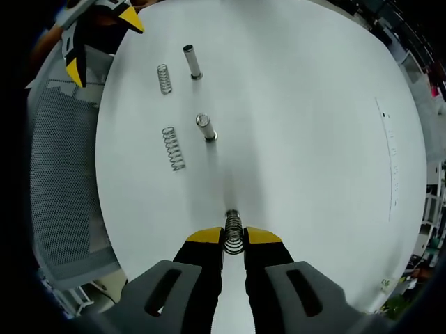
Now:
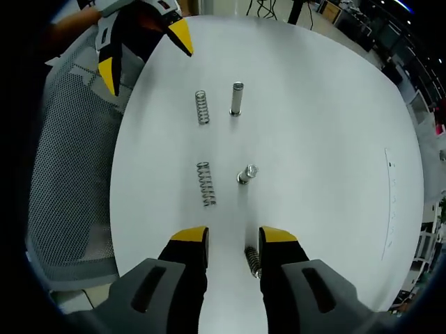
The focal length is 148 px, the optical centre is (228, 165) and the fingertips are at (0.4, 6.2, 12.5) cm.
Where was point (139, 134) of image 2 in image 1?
[113, 120]
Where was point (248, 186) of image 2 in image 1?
[216, 143]
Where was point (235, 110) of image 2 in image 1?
[195, 73]
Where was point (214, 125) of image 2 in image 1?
[177, 92]
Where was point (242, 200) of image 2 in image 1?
[212, 158]
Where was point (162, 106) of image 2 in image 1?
[131, 89]
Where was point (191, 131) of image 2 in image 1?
[156, 103]
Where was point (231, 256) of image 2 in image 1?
[210, 220]
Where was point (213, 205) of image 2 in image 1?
[183, 168]
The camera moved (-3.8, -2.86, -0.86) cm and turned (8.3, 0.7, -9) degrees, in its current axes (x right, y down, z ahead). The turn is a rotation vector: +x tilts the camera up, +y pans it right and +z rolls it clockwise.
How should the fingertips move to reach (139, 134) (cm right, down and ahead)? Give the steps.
Match in image 1: (113, 120)
Lens distortion: too large to triangulate
Estimated depth ≈ 18.9 cm
Right of the camera ≈ -13.3 cm
Down from the camera ≈ -4.7 cm
Offset = (right, down, depth) − fingertips = (-13.3, -4.7, 18.9) − (0.4, 6.2, 12.5) = (-13.7, -10.9, 6.4) cm
Between the fingers? no
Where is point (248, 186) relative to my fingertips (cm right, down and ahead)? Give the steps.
Match in image 1: (216, 143)
Lens distortion: small
Corrected for the turn = (216, 143) rotated by (-8.3, -0.7, 9) degrees = (216, 163)
Disparity in x = 216 − 248 = -32 px
Pixels from centre = 216 − 228 = -12 px
Depth = (focal length × move right − pixels from centre × move ahead) / disparity = (148 × (-3.8) − (-12) × (-0.86)) / (-32) = (-562.4 − 10.32) / (-32) = -572.72 / (-32) = 17.9 cm
Right of the camera = (x − centre x) × depth / focal length = (248 − 228) × 17.9 / 148 = 2.4 cm
Down from the camera = (y − centre y) × depth / focal length = (186 − 165) × 17.9 / 148 = 2.5 cm
Offset = (right, down, depth) − fingertips = (2.4, 2.5, 17.9) − (0.4, 6.2, 12.5) = (2.0, -3.7, 5.4) cm
Between the fingers? no
